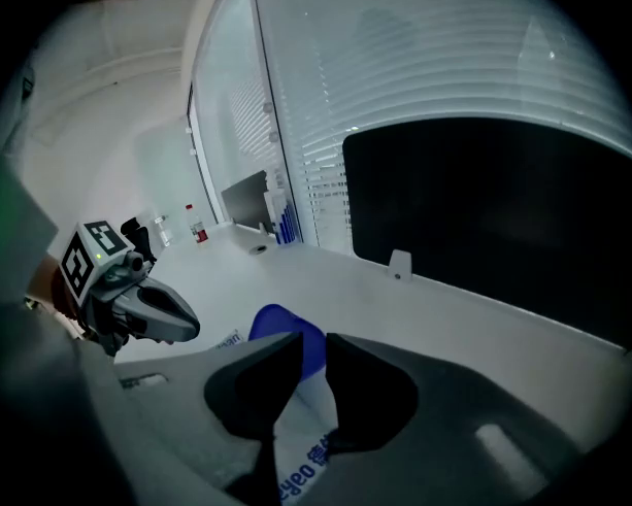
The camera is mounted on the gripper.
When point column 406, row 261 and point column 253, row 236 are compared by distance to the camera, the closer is point column 406, row 261.
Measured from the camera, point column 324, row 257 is four hundred eleven millimetres away.
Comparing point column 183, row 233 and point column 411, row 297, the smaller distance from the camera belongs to point column 411, row 297.
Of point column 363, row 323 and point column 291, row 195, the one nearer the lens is point column 363, row 323.
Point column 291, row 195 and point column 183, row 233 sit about two thousand two hundred eighty-four millimetres from each other.
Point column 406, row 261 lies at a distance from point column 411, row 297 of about sixty-three millimetres.
